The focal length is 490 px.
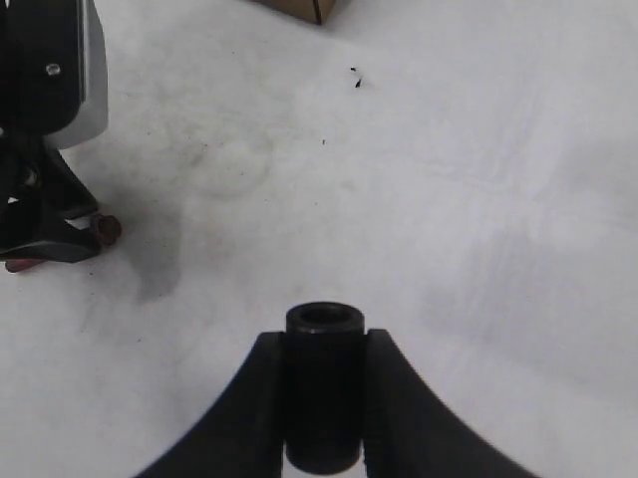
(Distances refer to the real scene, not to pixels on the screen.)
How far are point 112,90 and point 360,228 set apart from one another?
18.2 cm

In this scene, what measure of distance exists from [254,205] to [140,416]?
13.2cm

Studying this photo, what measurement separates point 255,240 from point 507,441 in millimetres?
167

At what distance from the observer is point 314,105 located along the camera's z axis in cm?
29.3

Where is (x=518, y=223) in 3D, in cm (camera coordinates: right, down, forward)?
(10.5, 0.3, 26.3)

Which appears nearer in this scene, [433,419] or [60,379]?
[433,419]

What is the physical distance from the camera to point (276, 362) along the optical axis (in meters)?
0.10

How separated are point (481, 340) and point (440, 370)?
0.03 meters

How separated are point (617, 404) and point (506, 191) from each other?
117 millimetres

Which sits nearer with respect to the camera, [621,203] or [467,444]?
[467,444]

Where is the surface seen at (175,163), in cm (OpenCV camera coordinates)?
(-8.9, -3.3, 29.7)

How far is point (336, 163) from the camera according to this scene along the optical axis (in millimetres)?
284

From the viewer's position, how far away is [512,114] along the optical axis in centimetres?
27.5

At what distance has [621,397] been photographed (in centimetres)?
23.9

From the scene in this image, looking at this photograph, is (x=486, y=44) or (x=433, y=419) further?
(x=486, y=44)

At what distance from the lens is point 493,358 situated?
25.1 centimetres

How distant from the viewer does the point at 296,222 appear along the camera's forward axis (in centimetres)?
28.1

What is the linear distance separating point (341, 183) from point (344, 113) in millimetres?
43

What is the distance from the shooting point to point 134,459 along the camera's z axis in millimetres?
265

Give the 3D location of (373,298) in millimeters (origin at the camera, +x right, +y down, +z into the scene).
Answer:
(28, 44, 266)

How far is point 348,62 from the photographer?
0.29 m
